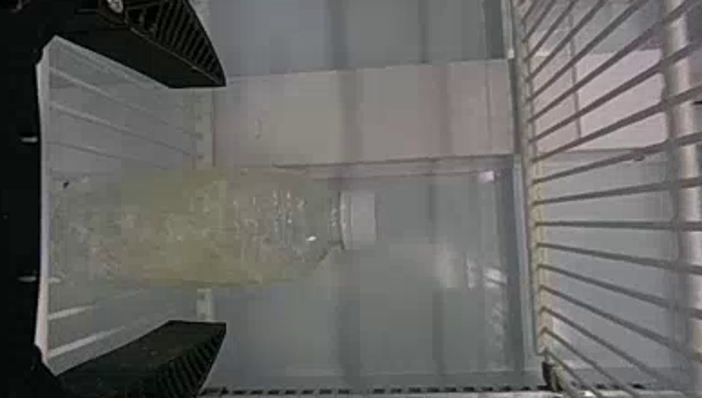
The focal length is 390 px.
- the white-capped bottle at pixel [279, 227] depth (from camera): 183 mm
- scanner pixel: no scanner visible
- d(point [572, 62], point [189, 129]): 309 mm
